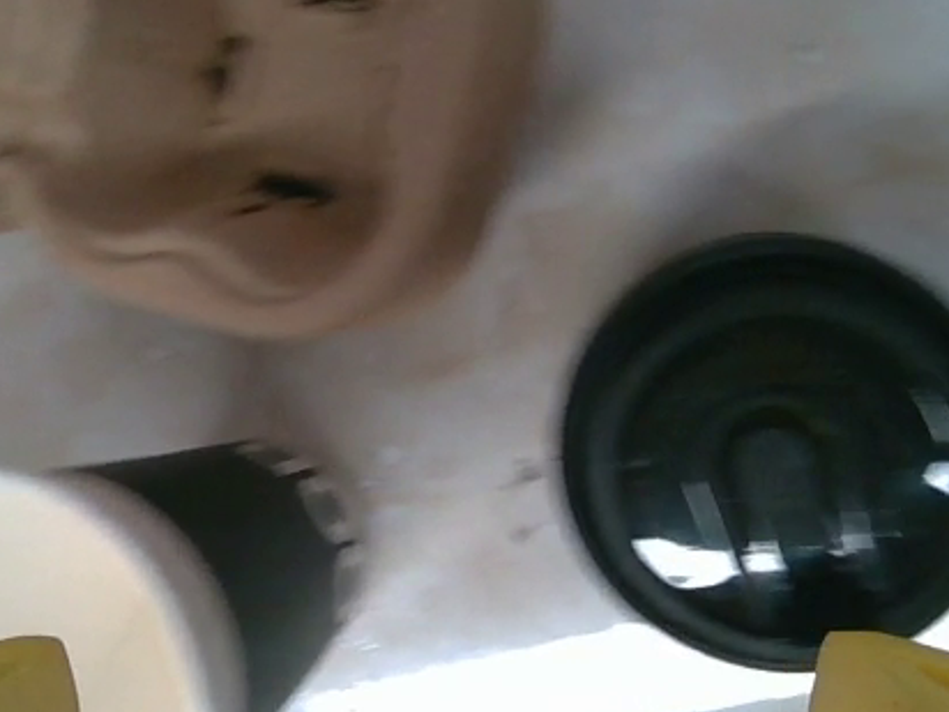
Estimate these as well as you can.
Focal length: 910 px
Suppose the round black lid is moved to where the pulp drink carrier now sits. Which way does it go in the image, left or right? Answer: Left.
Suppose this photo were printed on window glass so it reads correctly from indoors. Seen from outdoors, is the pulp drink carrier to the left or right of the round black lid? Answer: Right.
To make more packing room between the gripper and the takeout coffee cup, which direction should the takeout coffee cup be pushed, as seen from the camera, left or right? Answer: Left.
